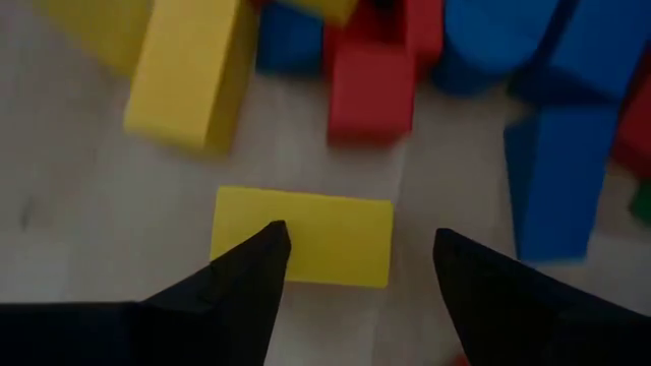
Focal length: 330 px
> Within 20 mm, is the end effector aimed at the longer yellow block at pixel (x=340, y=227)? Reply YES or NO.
YES
